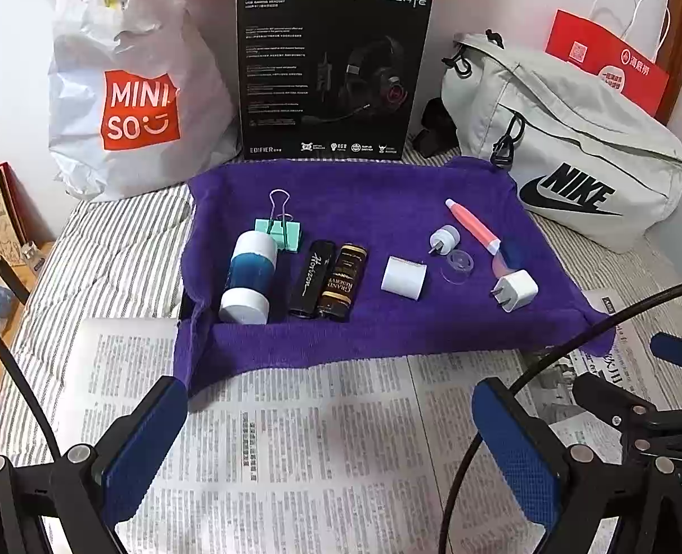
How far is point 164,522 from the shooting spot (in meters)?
0.154

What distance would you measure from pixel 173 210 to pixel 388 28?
31.4cm

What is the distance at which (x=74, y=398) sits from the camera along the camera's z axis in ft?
0.641

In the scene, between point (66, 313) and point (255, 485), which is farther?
point (66, 313)

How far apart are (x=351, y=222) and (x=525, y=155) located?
222 millimetres

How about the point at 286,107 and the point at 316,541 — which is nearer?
the point at 316,541

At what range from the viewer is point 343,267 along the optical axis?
0.289 m

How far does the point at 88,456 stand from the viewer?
0.058 metres

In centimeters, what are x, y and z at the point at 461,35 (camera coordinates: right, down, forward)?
(16.0, -31.6, 35.1)

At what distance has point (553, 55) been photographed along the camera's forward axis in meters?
0.383

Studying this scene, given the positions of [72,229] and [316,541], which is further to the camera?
[72,229]

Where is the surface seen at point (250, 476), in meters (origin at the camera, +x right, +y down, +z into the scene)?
(-0.056, 0.125, 0.186)

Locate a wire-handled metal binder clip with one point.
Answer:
(280,223)

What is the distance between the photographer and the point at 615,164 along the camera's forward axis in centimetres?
30.7

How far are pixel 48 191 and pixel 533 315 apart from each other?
76.7cm

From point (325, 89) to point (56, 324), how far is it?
0.378 m

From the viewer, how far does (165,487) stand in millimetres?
170

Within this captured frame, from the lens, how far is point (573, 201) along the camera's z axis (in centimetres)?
34.9

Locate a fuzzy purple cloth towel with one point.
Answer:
(370,318)
